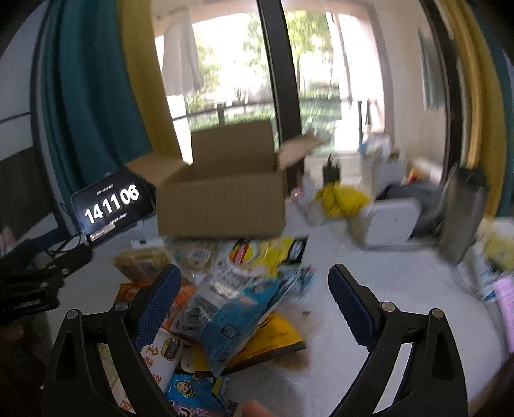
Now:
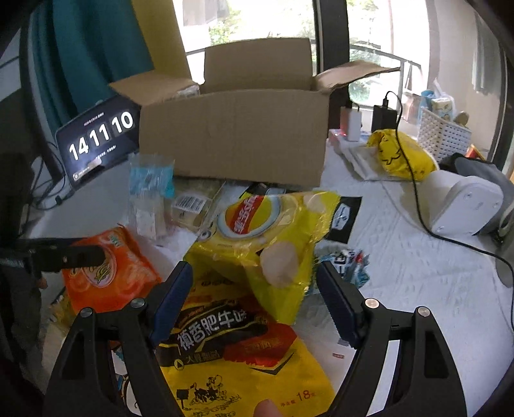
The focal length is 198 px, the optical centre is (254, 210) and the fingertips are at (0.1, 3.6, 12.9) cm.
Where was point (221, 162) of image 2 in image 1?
[218, 227]
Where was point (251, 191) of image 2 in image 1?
[240, 242]
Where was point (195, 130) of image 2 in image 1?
[199, 207]
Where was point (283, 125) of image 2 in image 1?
[256, 200]
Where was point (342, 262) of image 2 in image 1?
[296, 273]
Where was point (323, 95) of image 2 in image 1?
[278, 176]
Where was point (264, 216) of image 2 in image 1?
[250, 254]
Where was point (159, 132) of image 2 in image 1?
[173, 208]
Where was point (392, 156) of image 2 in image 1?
[330, 205]
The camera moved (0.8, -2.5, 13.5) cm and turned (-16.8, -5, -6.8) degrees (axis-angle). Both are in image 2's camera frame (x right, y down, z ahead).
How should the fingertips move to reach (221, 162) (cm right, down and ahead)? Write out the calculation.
Match in image 1: (218, 227)
Lens distortion: small
With the camera's turn undone = (218, 227) rotated by (16.8, 5, 6.8) degrees = (237, 165)
Parallax in x = 237 - 221 = 16 px
Pixels from centre = 237 - 254 = -17 px
Depth = (focal length * move right - pixels from centre * move ahead) / parallax = (198 * 0.8 - (-17) * 13.5) / 16 = (158.4 - (-229.5)) / 16 = 387.9 / 16 = 24.2 cm
Right of the camera = (x - centre x) * depth / focal length = (221 - 254) * 24.2 / 198 = -4.0 cm
Down from the camera = (y - centre y) * depth / focal length = (162 - 210) * 24.2 / 198 = -5.9 cm
From the fingertips = (right, down, depth) - fingertips = (-4.0, -5.9, 24.2) - (0.1, 3.6, 12.9) = (-4.1, -9.5, 11.3) cm
If I closed now, would that point be between the fingertips? no
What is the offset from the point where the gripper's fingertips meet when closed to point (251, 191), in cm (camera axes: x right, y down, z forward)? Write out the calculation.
Match in image 1: (240, 242)
Lens distortion: small
With the camera's turn undone = (240, 242) rotated by (16.8, 5, 6.8) degrees = (257, 183)
Parallax in y = 183 - 191 = -8 px, too small to triangulate
Depth ≈ 24.3 cm
Right of the camera = (x - centre x) * depth / focal length = (251 - 254) * 24.3 / 198 = -0.4 cm
Down from the camera = (y - centre y) * depth / focal length = (191 - 210) * 24.3 / 198 = -2.3 cm
From the fingertips = (right, down, depth) - fingertips = (-0.4, -2.3, 24.3) - (0.1, 3.6, 12.9) = (-0.5, -5.9, 11.4) cm
If I closed now, would that point be between the fingertips? no
